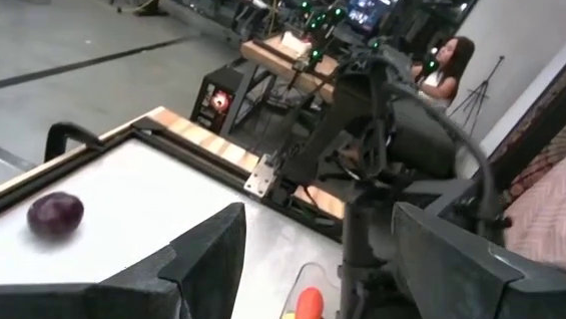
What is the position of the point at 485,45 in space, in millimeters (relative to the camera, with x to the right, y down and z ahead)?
(2872, -1615, 4521)

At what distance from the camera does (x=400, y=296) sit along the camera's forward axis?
245mm

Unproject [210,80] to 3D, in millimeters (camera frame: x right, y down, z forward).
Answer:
(-499, -545, 2264)

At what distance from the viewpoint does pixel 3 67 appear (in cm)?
219.0

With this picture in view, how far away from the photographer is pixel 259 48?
2.047 metres

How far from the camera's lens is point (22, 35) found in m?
2.638

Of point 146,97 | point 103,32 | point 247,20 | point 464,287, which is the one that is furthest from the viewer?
point 247,20

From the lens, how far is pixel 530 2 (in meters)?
4.152

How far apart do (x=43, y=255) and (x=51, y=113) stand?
196.0cm

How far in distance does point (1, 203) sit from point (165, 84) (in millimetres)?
2760

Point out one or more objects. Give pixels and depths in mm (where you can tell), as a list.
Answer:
- purple fruit [55,213]: 455 mm
- person [450,61]

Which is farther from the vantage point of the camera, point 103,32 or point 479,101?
point 479,101

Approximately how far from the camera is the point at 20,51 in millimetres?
2437

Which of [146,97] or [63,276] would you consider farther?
[146,97]

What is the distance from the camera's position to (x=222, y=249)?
0.080 metres

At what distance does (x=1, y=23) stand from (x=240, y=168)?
303.0cm

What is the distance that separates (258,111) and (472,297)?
2865mm

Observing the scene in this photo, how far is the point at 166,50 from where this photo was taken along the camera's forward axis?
370.6 cm
